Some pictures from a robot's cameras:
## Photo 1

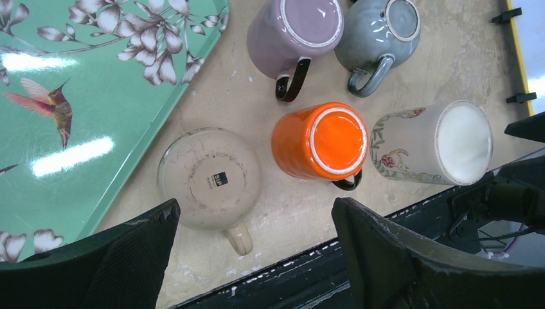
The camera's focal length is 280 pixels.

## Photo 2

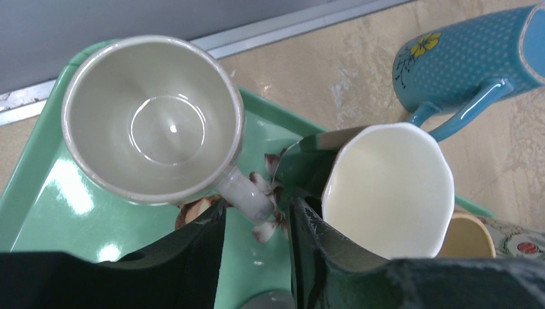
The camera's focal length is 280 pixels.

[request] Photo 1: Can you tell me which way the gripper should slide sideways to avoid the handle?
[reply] Left
